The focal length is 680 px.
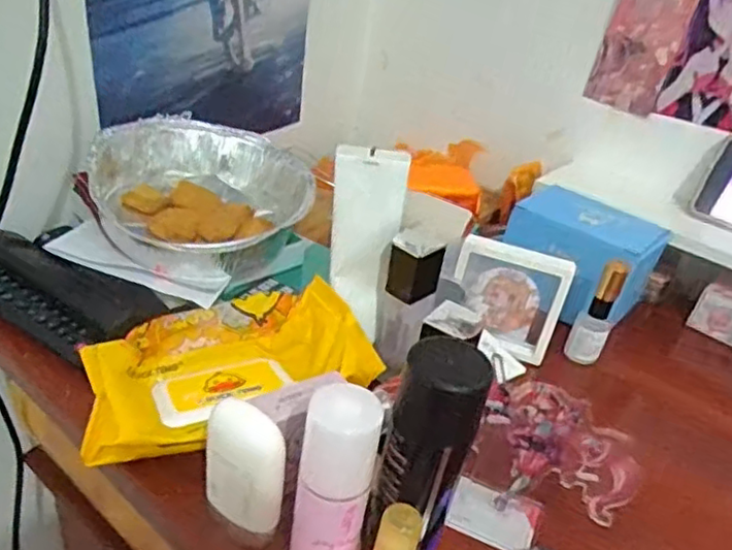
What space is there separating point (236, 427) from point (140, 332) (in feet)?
0.586

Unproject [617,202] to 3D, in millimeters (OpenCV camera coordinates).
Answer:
(264, -75, 758)

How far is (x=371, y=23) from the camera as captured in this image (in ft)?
2.853

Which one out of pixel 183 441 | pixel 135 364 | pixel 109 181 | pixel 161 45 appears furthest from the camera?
pixel 161 45

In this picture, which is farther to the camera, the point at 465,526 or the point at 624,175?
the point at 624,175

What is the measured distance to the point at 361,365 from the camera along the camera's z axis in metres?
0.468

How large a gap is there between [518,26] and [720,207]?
347mm

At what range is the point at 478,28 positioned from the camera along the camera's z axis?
885mm

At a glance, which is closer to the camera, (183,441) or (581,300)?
(183,441)

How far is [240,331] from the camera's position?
504mm

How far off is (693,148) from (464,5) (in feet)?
1.099

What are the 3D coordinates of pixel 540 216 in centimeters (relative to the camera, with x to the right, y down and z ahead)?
(15.0, -5.0, 61.1)

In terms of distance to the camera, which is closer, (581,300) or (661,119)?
(581,300)

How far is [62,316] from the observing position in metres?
0.513

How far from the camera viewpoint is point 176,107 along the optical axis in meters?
0.694

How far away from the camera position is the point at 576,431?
384 mm

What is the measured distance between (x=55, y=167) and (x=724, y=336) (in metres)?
0.631

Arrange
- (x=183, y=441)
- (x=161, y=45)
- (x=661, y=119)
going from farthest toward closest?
(x=661, y=119) > (x=161, y=45) > (x=183, y=441)

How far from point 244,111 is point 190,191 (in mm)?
197

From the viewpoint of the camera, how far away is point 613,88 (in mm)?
734

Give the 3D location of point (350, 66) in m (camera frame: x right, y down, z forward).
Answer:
(-0.022, -0.260, 0.878)

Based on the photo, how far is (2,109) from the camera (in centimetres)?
59.5

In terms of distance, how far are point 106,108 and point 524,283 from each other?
0.410 m
